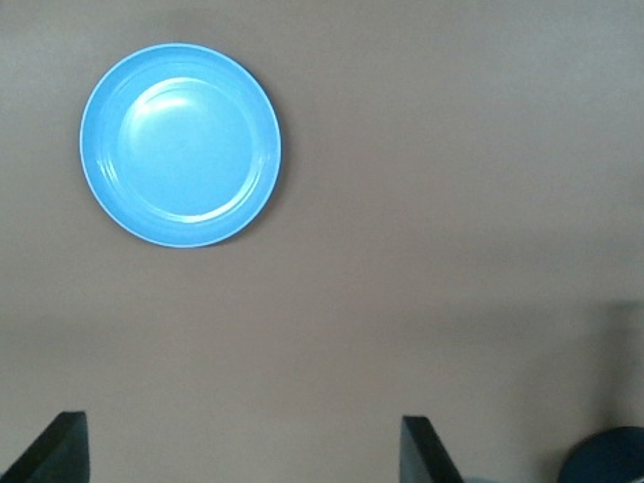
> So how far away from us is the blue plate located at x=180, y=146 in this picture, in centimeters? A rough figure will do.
53
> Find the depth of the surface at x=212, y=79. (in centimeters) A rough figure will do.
52
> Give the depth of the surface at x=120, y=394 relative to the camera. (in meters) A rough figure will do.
0.59
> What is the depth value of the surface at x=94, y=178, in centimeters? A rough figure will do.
52
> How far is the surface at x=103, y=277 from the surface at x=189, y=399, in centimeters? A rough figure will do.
17
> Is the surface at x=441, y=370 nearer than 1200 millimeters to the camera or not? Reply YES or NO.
YES.
